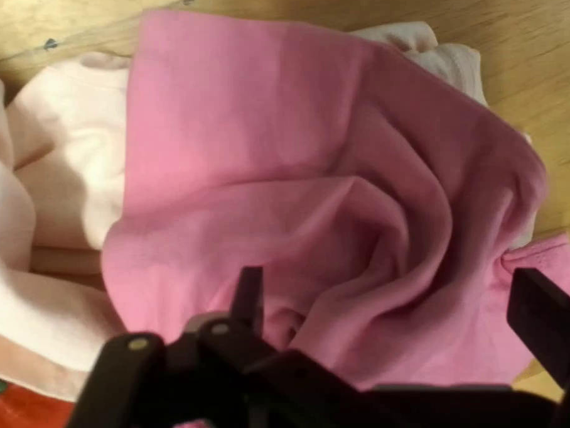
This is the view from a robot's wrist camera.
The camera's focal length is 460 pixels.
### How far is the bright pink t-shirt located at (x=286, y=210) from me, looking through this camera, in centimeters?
21.6

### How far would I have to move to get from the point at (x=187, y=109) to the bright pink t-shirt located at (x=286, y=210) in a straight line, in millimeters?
70

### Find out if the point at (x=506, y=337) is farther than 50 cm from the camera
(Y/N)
N

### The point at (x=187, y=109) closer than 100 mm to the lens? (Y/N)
N

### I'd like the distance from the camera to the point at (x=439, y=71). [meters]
0.232

